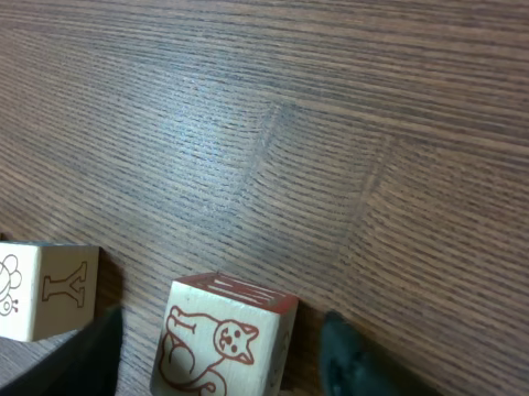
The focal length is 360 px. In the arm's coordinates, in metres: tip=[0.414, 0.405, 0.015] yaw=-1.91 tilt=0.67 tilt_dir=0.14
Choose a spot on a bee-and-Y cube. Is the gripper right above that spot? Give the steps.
Bee-and-Y cube: at (32, 288)
Where the gripper would land: (220, 327)
Error right in the image: about -0.062 m
Error up in the image: about 0.009 m
Image right, in the arm's axes = (cos(yaw), sin(yaw)) = (cos(-1.91), sin(-1.91)) = (-0.333, -0.943)
Image up, in the arm's axes = (-sin(yaw), cos(yaw)) = (0.943, -0.333)
Move = error right * image right + error up * image up = -0.062 * (-0.333, -0.943) + 0.009 * (0.943, -0.333) = (0.029, 0.055) m
Goal = tip + move = (0.414, 0.405) + (0.029, 0.055) = (0.443, 0.460) m
Length of the move = sqrt(0.029^2 + 0.055^2) = 0.062 m
Lined up (within 0.02 m)? 0.062 >= 0.02, so no
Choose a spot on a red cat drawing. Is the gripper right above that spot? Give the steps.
Red cat drawing: at (225, 337)
Where the gripper would land: (220, 327)
Error right in the image: about 0.003 m
Error up in the image: about 0.000 m
Image right, in the arm's axes = (cos(yaw), sin(yaw)) = (cos(-1.91), sin(-1.91)) = (-0.333, -0.943)
Image up, in the arm's axes = (-sin(yaw), cos(yaw)) = (0.943, -0.333)
Move = error right * image right + error up * image up = 0.003 * (-0.333, -0.943) + 0.000 * (0.943, -0.333) = (-0.001, -0.003) m
Goal = tip + move = (0.414, 0.405) + (-0.001, -0.003) = (0.413, 0.402) m
Length of the move = sqrt((-0.001)^2 + (-0.003)^2) = 0.003 m
Lined up (within 0.02 m)? 0.003 < 0.02, so yes
